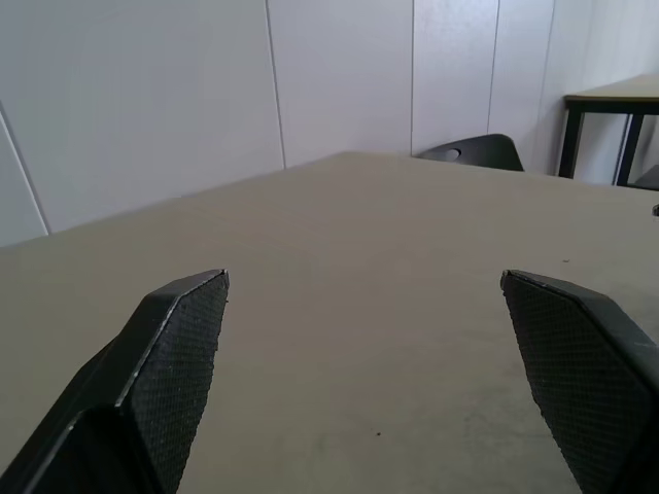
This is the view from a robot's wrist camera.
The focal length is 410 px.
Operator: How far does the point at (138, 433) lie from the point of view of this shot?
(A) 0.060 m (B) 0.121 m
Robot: A
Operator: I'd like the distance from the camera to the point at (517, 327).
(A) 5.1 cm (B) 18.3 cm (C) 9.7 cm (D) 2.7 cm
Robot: C
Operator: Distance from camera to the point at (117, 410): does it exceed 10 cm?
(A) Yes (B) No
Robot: B
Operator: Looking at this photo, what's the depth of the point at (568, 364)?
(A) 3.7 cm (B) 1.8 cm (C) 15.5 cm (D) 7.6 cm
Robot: D
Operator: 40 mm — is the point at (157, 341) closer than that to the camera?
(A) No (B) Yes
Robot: A
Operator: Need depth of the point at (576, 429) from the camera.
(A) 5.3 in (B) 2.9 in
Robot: B
